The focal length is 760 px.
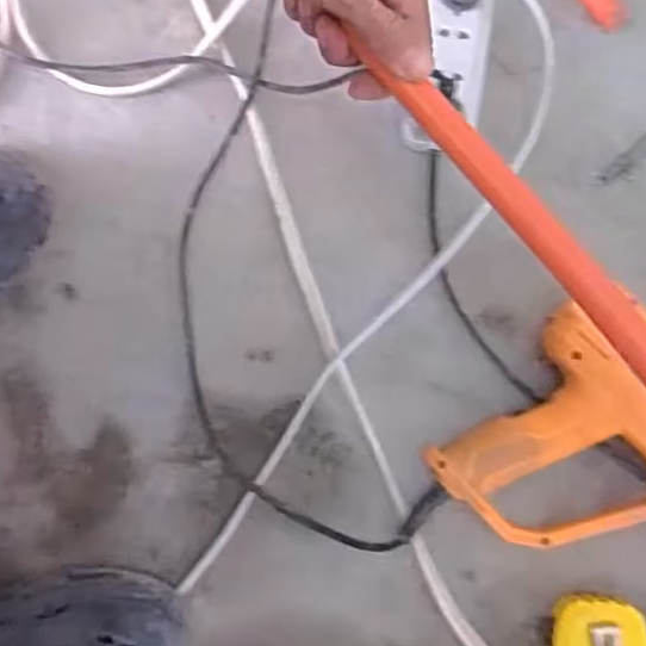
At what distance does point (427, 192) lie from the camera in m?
0.607

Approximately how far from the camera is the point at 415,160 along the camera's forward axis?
60.9cm

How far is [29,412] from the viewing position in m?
0.594

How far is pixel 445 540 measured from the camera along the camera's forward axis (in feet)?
1.868

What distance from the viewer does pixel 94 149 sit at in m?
0.629

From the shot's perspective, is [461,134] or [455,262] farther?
[455,262]

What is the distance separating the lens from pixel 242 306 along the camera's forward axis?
1.958 ft

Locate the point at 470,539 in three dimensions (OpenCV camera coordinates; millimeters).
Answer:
(107, 155, 569)

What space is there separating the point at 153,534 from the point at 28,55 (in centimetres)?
40.0

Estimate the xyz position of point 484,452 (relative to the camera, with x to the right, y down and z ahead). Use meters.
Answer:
(0.112, 0.089, 0.540)

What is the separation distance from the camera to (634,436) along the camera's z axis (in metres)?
0.530

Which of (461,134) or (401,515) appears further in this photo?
(401,515)

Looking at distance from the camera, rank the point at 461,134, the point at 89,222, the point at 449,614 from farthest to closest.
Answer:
the point at 89,222, the point at 449,614, the point at 461,134

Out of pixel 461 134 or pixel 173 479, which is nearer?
pixel 461 134

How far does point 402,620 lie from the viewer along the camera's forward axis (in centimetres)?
56.1

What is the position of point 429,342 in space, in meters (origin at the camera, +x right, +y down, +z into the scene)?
(0.083, 0.014, 0.596)

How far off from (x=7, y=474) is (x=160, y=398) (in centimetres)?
12.2

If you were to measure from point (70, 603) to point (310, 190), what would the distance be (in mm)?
346

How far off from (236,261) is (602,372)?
28.2 cm

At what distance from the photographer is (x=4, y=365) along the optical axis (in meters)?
0.599

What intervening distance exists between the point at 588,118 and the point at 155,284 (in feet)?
1.242

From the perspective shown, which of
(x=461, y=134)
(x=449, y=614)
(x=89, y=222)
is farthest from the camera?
(x=89, y=222)

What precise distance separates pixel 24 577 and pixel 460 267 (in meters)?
0.387
